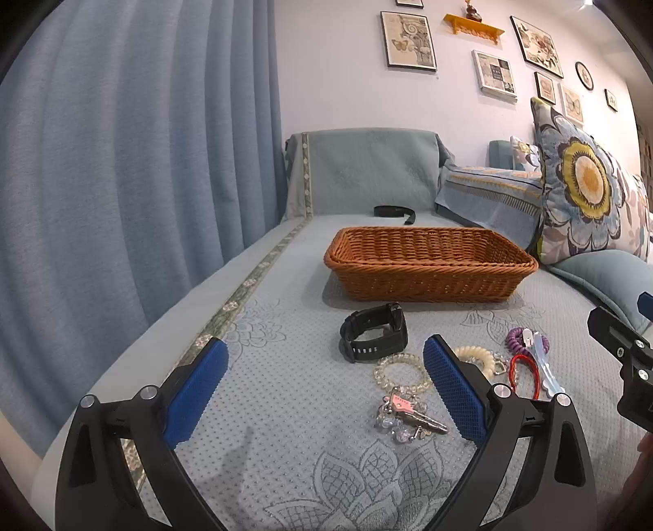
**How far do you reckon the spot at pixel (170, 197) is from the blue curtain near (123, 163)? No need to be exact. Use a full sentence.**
Taking depth into account, the spot at pixel (170, 197) and the blue curtain near (123, 163) are 6 inches apart.

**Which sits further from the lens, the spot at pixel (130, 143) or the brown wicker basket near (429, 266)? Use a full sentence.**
Between the brown wicker basket near (429, 266) and the spot at pixel (130, 143), the more distant from the lens is the spot at pixel (130, 143).

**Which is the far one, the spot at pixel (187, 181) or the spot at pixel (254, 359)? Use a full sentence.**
Seen from the camera, of the spot at pixel (187, 181) and the spot at pixel (254, 359) the further one is the spot at pixel (187, 181).

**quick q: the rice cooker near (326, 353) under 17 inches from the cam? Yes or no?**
I can't spot any rice cooker.

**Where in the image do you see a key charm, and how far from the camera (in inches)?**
(408, 413), 6 inches

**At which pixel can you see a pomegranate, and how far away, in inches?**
I don't see any pomegranate in this image.

